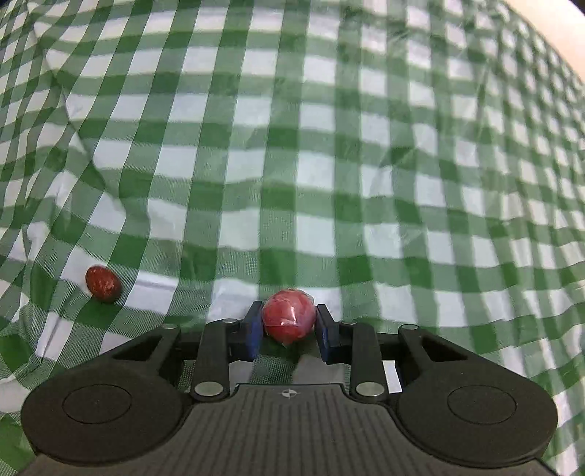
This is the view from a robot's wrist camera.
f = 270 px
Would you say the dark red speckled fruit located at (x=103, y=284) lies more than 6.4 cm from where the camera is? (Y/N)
Y
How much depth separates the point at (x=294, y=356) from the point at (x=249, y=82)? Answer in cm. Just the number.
10.4
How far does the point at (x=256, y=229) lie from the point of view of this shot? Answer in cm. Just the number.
20.2
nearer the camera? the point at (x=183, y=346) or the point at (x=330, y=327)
point at (x=183, y=346)
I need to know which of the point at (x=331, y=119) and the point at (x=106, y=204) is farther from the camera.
point at (x=331, y=119)
